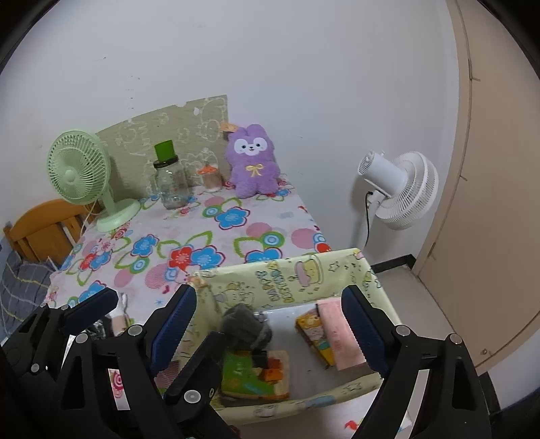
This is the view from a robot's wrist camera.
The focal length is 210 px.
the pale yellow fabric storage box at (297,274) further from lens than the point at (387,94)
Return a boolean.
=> False
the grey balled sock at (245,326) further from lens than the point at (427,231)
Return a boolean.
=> False
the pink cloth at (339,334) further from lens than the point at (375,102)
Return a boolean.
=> False
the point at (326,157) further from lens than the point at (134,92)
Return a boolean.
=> True
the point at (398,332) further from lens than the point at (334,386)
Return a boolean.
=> False
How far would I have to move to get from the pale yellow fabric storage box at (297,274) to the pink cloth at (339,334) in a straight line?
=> 85 mm.
